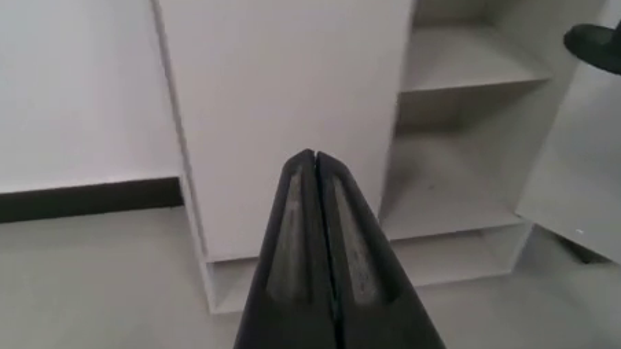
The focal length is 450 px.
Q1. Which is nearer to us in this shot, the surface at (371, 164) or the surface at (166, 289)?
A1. The surface at (371, 164)

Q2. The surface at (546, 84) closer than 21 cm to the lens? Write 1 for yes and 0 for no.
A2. 0

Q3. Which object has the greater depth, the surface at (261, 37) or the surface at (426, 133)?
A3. The surface at (426, 133)

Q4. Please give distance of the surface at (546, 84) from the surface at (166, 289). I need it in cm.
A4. 48.5 cm

